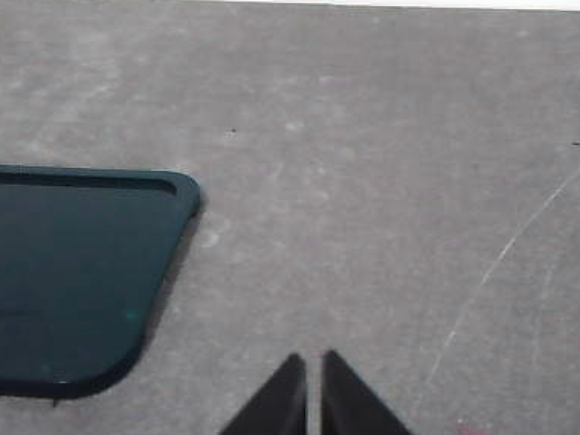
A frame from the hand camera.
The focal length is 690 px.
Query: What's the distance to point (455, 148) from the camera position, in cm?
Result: 44.5 centimetres
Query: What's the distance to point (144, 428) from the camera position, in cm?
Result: 26.2 centimetres
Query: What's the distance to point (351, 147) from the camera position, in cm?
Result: 44.8 centimetres
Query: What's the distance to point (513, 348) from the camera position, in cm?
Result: 29.5 centimetres
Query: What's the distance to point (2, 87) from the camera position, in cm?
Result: 52.8 centimetres
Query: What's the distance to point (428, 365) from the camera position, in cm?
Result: 28.7 centimetres
